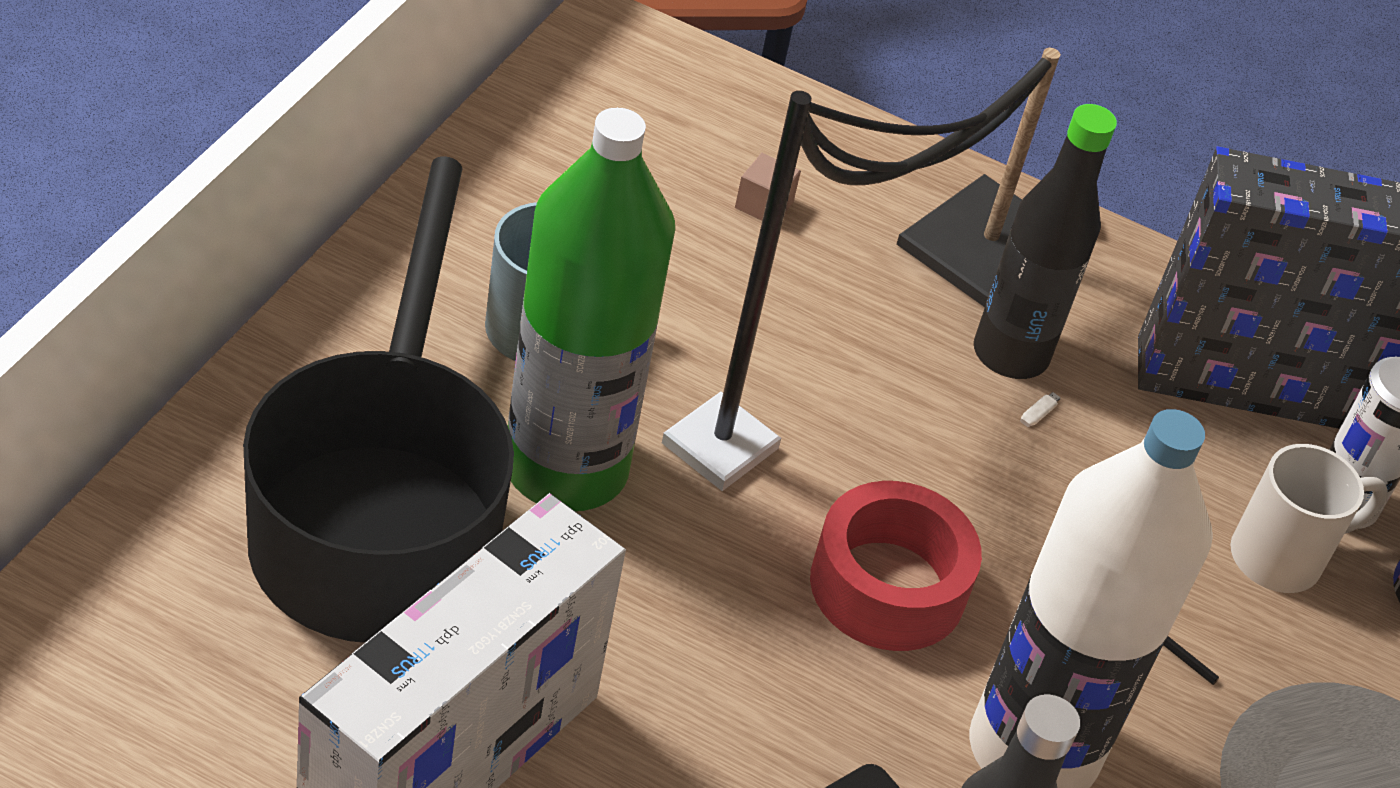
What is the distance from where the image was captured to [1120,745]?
4.884 ft

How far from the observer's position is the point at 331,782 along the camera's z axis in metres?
1.272

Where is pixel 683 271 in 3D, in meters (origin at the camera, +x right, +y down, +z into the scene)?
(-0.013, -0.093, 1.728)

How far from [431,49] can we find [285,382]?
387mm

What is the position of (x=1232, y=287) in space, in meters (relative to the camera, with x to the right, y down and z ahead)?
(0.380, -0.076, 1.627)

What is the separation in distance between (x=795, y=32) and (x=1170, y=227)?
600 mm

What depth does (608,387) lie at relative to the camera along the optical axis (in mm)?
1466

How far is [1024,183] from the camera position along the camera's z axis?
1.855m

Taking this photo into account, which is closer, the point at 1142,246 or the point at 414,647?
the point at 414,647

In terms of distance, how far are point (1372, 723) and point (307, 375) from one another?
0.741 meters

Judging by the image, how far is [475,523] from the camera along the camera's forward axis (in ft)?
4.636

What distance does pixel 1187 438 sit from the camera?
1.249 m

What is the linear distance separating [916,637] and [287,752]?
1.362ft

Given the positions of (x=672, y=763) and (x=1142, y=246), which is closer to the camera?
(x=672, y=763)

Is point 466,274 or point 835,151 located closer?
point 835,151

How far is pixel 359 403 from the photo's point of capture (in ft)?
5.011

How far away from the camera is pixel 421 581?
1418 mm

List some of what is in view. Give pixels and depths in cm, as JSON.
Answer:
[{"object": "bottle", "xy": [589, 320], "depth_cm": 141.7}]
